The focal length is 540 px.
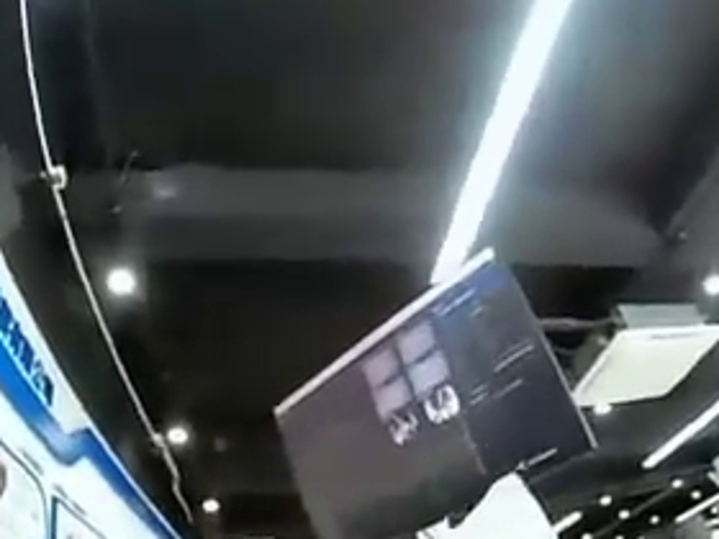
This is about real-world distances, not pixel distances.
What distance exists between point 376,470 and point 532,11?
1354 millimetres

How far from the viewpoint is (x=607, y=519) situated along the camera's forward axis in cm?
429.2

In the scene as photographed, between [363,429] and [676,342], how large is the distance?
277.7 centimetres

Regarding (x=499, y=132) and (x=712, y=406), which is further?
(x=712, y=406)

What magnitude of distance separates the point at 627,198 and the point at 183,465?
148.82 inches

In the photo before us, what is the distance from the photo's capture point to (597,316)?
3.134m

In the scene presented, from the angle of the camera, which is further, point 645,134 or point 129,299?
point 129,299

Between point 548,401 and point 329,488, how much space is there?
0.478 metres

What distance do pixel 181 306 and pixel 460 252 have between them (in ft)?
5.296

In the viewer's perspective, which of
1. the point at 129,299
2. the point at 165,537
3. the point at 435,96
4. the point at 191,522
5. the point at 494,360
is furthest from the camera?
the point at 191,522

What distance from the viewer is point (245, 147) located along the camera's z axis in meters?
2.336

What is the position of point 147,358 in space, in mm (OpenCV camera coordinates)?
(-1348, 508, 3186)

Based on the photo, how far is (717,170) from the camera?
233.1 centimetres

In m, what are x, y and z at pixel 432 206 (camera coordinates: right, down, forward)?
(0.349, -0.308, 2.615)

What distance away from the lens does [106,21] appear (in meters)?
1.832

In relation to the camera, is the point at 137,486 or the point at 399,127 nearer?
the point at 399,127

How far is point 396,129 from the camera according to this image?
2327mm

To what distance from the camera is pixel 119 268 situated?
8.796 ft

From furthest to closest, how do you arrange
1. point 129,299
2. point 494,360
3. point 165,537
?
point 165,537 > point 129,299 > point 494,360

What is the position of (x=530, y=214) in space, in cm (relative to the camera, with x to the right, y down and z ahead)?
(85.6, -29.1, 264.8)

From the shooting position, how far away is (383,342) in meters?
0.944

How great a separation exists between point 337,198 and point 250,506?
3.389 m

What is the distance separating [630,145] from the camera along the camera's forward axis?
235.9 centimetres
